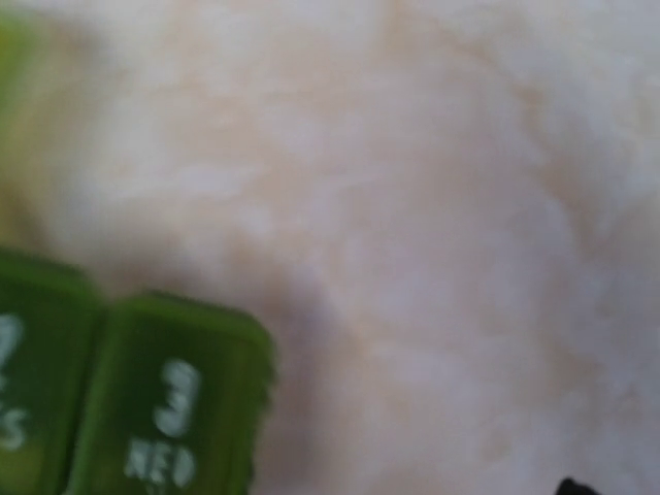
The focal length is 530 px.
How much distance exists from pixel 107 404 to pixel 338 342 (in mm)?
53

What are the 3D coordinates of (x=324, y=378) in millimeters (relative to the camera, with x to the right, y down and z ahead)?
(0, 28, 113)

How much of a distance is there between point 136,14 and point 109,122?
0.03 metres

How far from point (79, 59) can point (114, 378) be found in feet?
0.24

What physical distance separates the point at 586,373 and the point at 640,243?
0.149 ft

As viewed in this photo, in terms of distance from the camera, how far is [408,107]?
129 millimetres

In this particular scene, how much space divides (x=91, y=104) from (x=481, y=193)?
95mm

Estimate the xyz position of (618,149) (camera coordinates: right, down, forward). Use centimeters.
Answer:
(9.1, -3.1, 14.9)

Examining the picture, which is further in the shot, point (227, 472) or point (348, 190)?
point (348, 190)

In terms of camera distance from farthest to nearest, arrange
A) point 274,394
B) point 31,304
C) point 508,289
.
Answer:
point 508,289 → point 274,394 → point 31,304

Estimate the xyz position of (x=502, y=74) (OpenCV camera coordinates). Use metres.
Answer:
(0.050, -0.049, 0.139)

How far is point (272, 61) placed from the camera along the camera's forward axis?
4.73 inches

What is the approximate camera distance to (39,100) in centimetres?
10.3

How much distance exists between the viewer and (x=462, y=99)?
0.13 m

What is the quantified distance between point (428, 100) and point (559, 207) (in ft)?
0.15

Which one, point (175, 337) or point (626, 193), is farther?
point (626, 193)

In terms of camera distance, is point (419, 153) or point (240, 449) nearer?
point (240, 449)

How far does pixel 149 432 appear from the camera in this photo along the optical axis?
0.08 meters

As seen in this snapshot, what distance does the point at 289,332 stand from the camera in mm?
112

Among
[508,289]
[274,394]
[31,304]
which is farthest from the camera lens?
[508,289]

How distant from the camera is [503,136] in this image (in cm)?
13.6

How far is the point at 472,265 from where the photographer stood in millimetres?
127

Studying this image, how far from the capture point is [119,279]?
4.07 inches
